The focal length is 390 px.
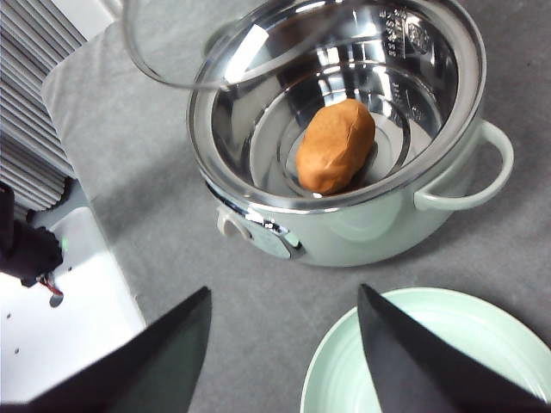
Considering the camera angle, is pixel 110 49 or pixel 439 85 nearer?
pixel 439 85

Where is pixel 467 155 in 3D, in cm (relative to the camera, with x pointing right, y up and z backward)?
(12.6, 3.4, -26.9)

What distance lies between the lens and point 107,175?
536mm

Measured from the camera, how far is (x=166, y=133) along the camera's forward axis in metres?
0.537

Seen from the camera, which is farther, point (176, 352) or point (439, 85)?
point (439, 85)

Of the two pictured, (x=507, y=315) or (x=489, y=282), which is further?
(x=489, y=282)

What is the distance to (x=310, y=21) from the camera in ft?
1.255

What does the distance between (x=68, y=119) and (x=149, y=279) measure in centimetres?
33.7

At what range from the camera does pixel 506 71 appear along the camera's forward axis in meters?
0.421

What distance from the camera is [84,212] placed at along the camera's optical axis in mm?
517

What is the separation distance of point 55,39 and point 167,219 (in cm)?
112.2

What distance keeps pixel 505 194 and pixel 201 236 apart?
1.038 ft

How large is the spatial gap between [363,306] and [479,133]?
208mm

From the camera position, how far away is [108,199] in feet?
1.692

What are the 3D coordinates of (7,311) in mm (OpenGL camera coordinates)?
(-339, -131, -479)

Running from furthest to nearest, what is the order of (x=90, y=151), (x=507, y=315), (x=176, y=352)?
(x=90, y=151)
(x=507, y=315)
(x=176, y=352)

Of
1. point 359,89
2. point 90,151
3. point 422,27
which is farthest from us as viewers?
point 90,151

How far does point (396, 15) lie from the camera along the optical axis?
0.344 m

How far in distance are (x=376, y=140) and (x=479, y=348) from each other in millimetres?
206

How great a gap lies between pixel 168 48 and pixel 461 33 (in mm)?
467

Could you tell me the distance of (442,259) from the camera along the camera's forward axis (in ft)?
1.170

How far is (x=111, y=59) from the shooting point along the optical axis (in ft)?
2.140

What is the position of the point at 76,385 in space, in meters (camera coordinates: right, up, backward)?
(-0.038, -0.033, -0.072)
